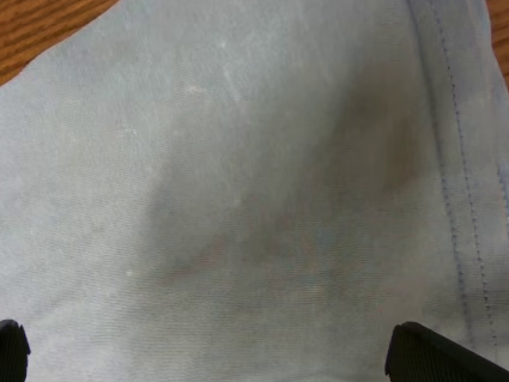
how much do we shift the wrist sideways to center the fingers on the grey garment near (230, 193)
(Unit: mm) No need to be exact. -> right 8 mm
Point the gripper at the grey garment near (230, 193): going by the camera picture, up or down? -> up
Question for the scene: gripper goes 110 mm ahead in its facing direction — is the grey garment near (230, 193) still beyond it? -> no
